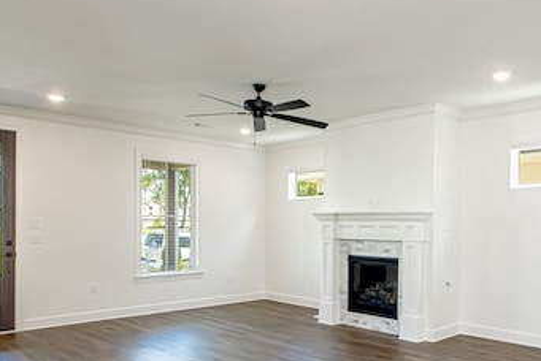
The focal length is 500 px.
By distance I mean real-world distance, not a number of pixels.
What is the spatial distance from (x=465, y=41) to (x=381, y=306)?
3650mm

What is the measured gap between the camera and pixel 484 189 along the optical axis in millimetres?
5698

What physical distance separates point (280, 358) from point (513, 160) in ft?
11.2

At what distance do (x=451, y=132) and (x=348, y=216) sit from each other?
5.69 ft

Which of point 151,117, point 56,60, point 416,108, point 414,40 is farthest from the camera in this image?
point 151,117

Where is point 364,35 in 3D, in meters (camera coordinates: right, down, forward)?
(0.70, -1.06, 3.74)

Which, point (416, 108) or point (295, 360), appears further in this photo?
point (416, 108)

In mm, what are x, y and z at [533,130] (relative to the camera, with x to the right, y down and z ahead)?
(2944, -570, 5292)

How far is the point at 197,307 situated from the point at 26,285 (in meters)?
2.43

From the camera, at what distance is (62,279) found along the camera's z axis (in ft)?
23.2

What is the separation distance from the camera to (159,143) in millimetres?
8031

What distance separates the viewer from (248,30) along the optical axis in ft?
12.4

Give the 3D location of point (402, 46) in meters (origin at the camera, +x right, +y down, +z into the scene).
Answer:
(1.04, -1.04, 3.92)

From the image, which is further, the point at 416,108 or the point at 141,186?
the point at 141,186

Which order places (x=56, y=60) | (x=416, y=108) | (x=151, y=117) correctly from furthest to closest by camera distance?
(x=151, y=117), (x=416, y=108), (x=56, y=60)

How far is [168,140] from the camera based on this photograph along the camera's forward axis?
319 inches

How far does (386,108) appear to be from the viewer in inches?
239

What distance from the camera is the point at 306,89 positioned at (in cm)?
525

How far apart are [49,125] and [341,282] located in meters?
4.32

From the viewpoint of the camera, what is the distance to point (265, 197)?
9202mm

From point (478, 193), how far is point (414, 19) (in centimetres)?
308

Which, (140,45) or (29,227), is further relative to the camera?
(29,227)

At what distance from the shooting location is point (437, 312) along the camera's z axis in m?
5.58
